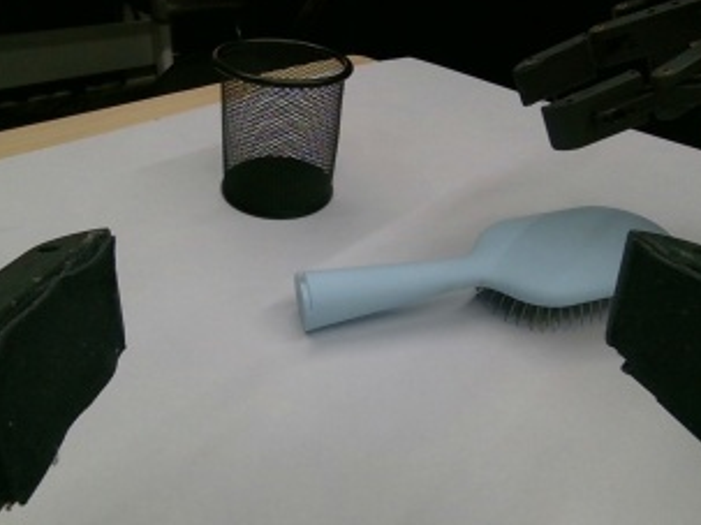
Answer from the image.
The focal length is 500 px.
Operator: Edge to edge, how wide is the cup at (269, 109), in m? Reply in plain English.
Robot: To fit around the cup at (269, 109), the fingers should spread 0.075 m.
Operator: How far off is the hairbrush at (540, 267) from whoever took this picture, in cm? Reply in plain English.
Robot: The range from the camera to the hairbrush at (540, 267) is 27.1 cm.
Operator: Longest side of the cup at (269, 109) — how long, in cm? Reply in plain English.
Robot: The real-world length of the cup at (269, 109) comes to approximately 12.8 cm.
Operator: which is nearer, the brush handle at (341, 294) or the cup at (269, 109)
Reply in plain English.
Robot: Of the brush handle at (341, 294) and the cup at (269, 109), nearest the camera position is the brush handle.
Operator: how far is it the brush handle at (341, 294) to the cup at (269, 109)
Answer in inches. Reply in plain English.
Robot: From the brush handle at (341, 294) to the cup at (269, 109) it is 4.9 in.
